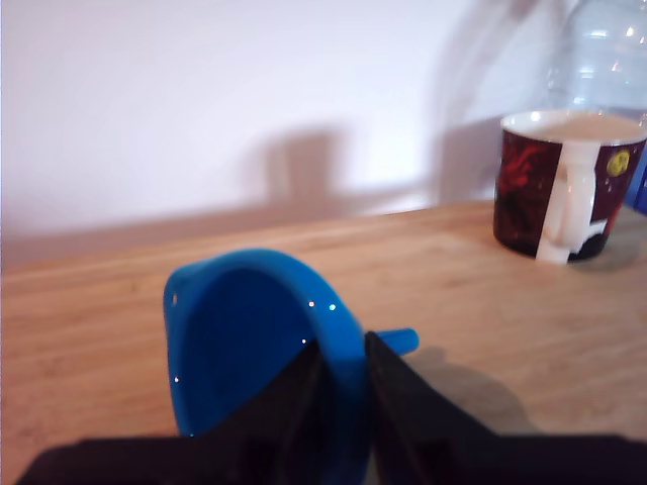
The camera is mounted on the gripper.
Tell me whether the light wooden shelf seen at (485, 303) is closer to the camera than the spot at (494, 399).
no
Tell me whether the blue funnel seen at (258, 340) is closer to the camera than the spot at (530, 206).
yes
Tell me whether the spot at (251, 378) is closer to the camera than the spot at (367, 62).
yes
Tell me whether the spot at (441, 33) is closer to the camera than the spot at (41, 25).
no
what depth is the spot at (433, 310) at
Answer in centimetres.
around 25.3 cm
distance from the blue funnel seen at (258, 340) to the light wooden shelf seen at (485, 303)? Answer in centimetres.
around 14.7 cm
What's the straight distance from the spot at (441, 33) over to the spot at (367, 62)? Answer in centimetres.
around 8.1 cm
